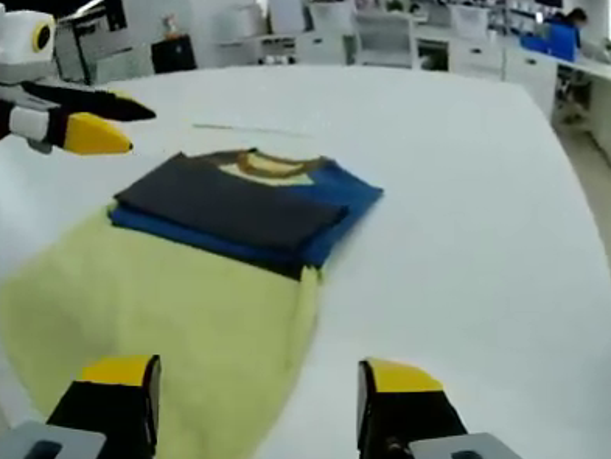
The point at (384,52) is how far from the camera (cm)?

That's 205.1 cm.

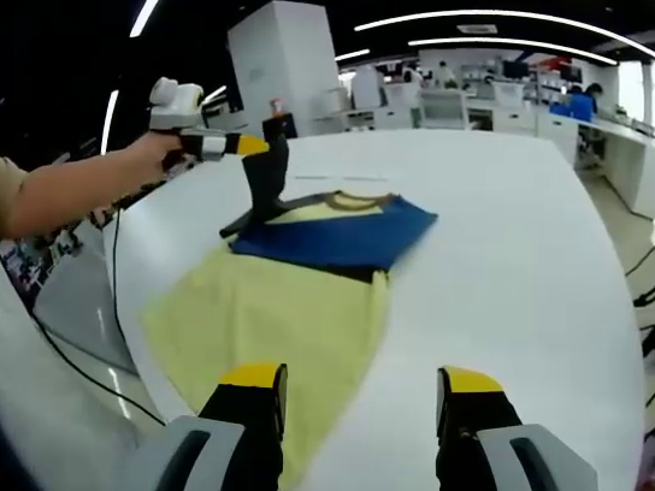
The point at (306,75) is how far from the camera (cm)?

That's 291.0 cm.

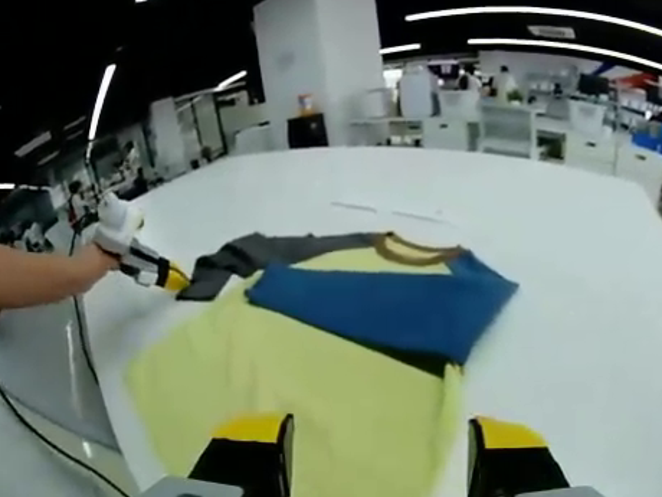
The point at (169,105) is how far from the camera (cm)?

That's 494.5 cm.

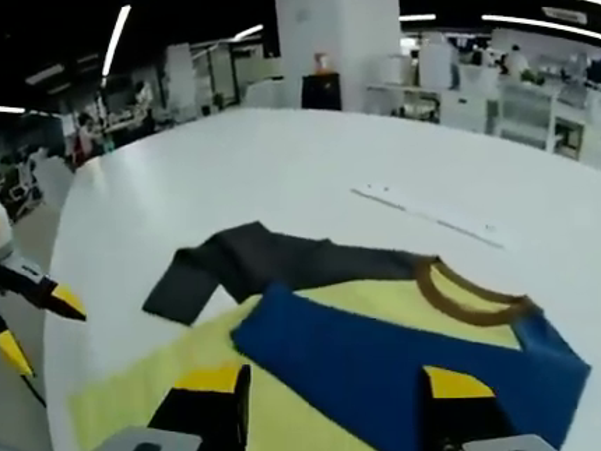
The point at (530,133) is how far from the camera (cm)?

That's 154.1 cm.

